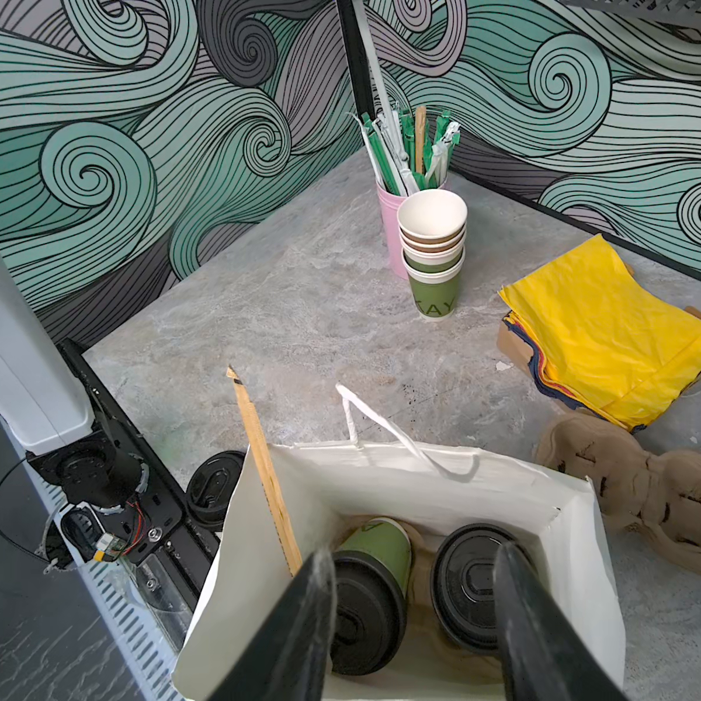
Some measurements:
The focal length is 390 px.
I need to move sideways to line up with the wooden stirrer, and the move is 0.085 metres left.
Measured along the approach axis, the fingertips are short of the wooden stirrer by 0.116 metres.
